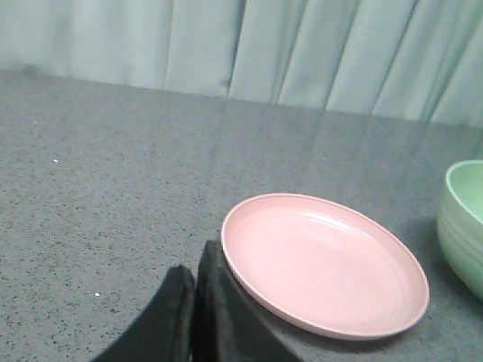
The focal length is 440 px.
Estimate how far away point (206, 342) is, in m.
0.093
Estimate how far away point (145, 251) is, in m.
0.431
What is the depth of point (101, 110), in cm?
68.5
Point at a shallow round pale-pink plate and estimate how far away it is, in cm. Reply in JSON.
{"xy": [324, 262], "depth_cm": 45.4}
